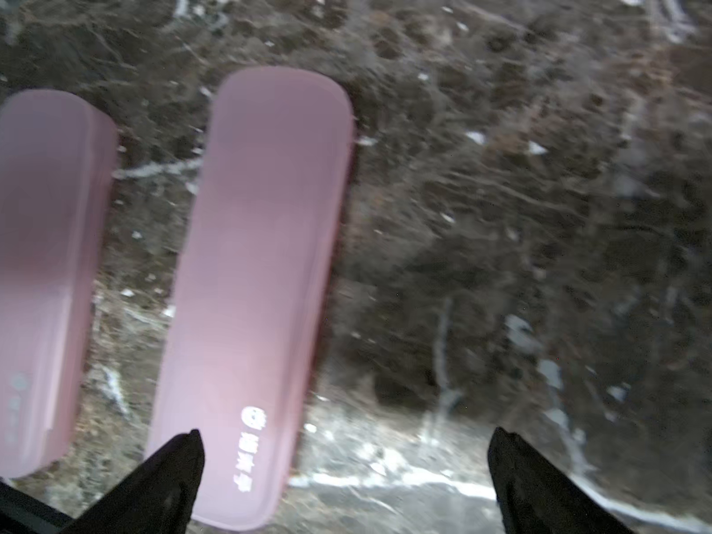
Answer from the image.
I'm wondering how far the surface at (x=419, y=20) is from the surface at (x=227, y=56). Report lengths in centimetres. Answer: 11.2
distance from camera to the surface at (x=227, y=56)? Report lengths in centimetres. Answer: 17.8
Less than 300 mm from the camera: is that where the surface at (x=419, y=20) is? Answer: yes
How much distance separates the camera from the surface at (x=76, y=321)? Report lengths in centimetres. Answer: 17.4
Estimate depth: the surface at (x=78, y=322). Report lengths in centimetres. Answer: 17.5
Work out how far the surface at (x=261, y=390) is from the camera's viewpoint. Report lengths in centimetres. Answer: 14.7
